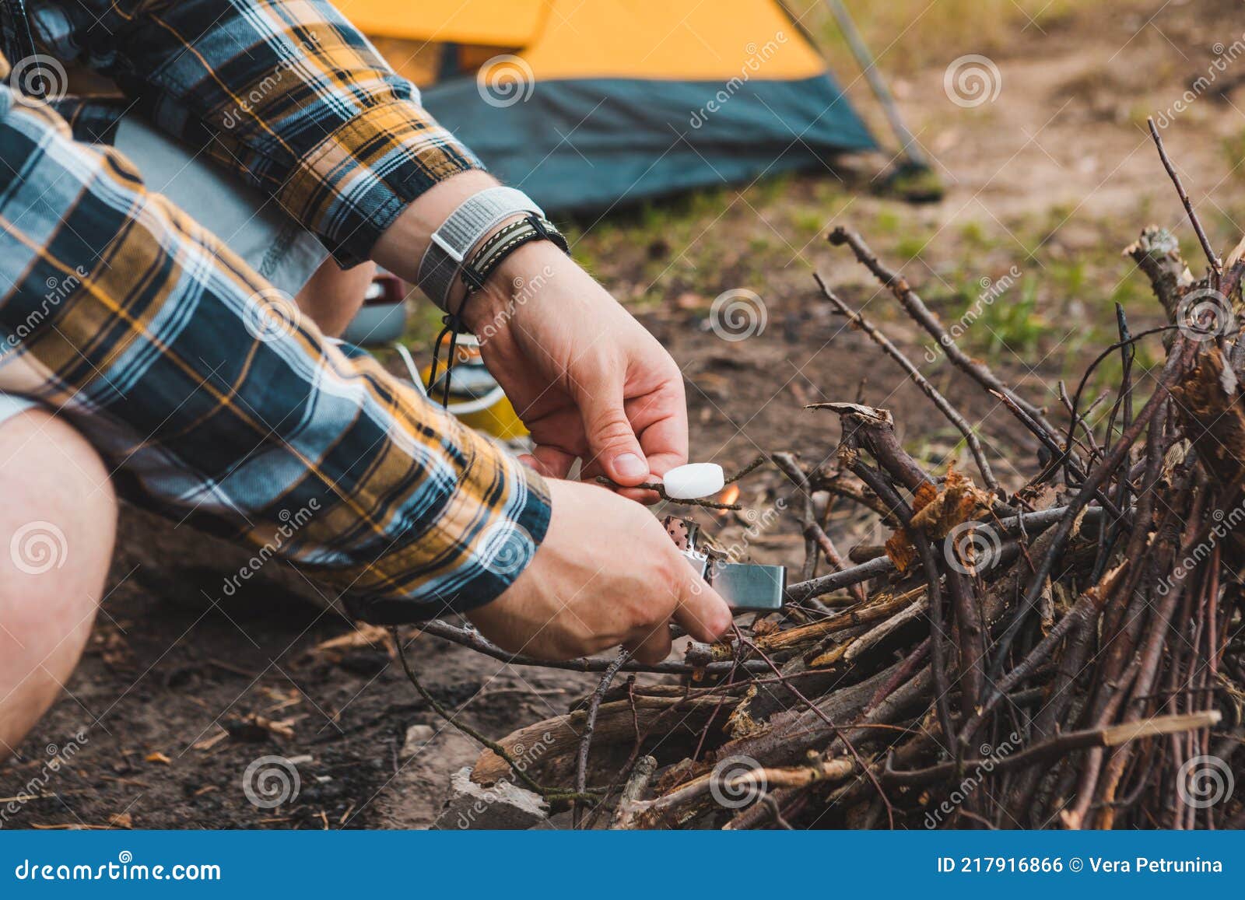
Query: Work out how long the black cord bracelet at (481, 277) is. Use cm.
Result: 9.8 centimeters.
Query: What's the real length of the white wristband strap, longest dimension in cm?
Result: 6.6 centimeters.
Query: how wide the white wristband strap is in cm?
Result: 1.9 centimeters.
